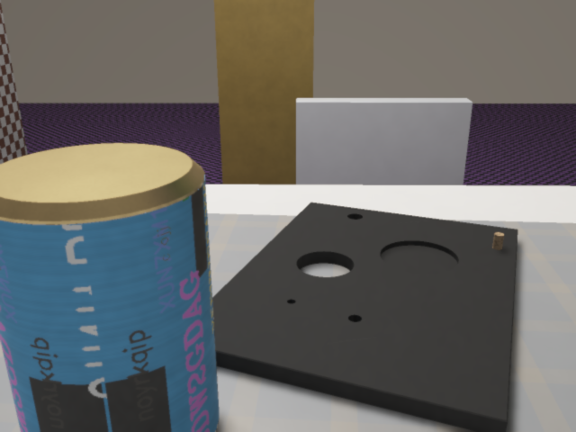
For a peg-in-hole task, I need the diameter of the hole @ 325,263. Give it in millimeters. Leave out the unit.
35
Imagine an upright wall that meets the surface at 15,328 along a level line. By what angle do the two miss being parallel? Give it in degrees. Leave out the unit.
0
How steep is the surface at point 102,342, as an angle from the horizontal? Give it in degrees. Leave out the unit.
90
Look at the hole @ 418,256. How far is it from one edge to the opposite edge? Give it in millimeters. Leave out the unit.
48
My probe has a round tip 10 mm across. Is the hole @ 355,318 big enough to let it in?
no
